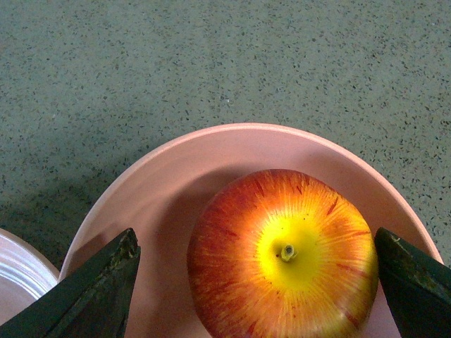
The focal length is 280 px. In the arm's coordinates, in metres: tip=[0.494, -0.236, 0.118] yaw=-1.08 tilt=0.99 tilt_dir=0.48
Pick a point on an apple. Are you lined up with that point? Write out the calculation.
Apple: at (282, 258)
Where the gripper would land if lowered straight down: (250, 232)
Gap right in the picture ≈ 0.009 m
Gap up in the picture ≈ -0.011 m
Picture right, in the arm's axes = (cos(yaw), sin(yaw)) = (cos(-1.08), sin(-1.08)) = (0.471, -0.882)
Picture up, in the arm's axes = (-sin(yaw), cos(yaw)) = (0.882, 0.471)
Move = gap right · picture right + gap up · picture up = 0.009 · (0.471, -0.882) + (-0.011) · (0.882, 0.471) = (-0.005, -0.013) m
New position = tip + move = (0.494, -0.236) + (-0.005, -0.013) = (0.489, -0.249) m
Distance to move = √((-0.005)² + (-0.013)²) = 0.014 m
Lined up (within 0.02 m)? 0.014 < 0.02, so yes
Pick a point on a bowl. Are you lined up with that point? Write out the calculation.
Bowl: at (158, 197)
Where the gripper would land if lowered straight down: (250, 232)
Gap right in the picture ≈ -0.038 m
Gap up in the picture ≈ 0.020 m
Picture right, in the arm's axes = (cos(yaw), sin(yaw)) = (cos(-1.08), sin(-1.08)) = (0.471, -0.882)
Picture up, in the arm's axes = (-sin(yaw), cos(yaw)) = (0.882, 0.471)
Move = gap right · picture right + gap up · picture up = -0.038 · (0.471, -0.882) + 0.020 · (0.882, 0.471) = (0.000, 0.043) m
New position = tip + move = (0.494, -0.236) + (0.000, 0.043) = (0.494, -0.193) m
Distance to move = √(0.000² + 0.043²) = 0.043 m
Lined up (within 0.02 m)? 0.043 ≥ 0.02, so no
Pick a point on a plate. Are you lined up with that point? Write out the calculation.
Plate: at (29, 276)
Where the gripper would land if lowered straight down: (250, 232)
Gap right in the picture ≈ -0.091 m
Gap up in the picture ≈ -0.014 m
Picture right, in the arm's axes = (cos(yaw), sin(yaw)) = (cos(-1.08), sin(-1.08)) = (0.471, -0.882)
Picture up, in the arm's axes = (-sin(yaw), cos(yaw)) = (0.882, 0.471)
Move = gap right · picture right + gap up · picture up = -0.091 · (0.471, -0.882) + (-0.014) · (0.882, 0.471) = (-0.055, 0.074) m
New position = tip + move = (0.494, -0.236) + (-0.055, 0.074) = (0.439, -0.162) m
Distance to move = √((-0.055)² + 0.074²) = 0.092 m
Lined up (within 0.02 m)? 0.092 ≥ 0.02, so no
